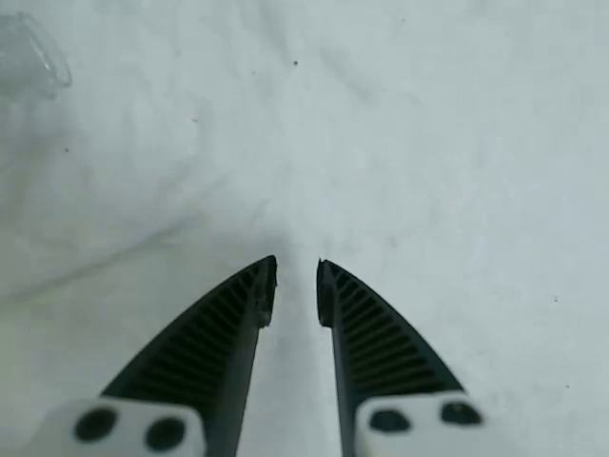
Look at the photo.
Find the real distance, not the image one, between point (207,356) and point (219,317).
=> 1.4 centimetres
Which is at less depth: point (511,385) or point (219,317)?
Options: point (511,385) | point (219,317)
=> point (219,317)
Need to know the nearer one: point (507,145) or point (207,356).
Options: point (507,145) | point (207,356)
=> point (207,356)
